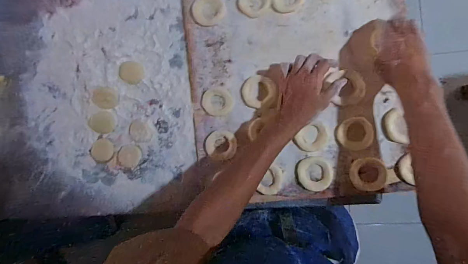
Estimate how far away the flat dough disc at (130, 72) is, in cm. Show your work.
Edges: (118, 72), (144, 72)
Actual size ≈ 5.5 cm
Size in the image = 144 - 118 = 26 px
Focal length ≈ 280 px
Distance from the camera = focal length * actual size / size in the image = 280 * 5.5 / 26 = 59.2 cm
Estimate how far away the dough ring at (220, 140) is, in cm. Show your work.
Edges: (204, 145), (237, 145)
Actual size ≈ 6.5 cm
Size in the image = 237 - 204 = 33 px
Distance from the camera = focal length * actual size / size in the image = 280 * 6.5 / 33 = 55.2 cm
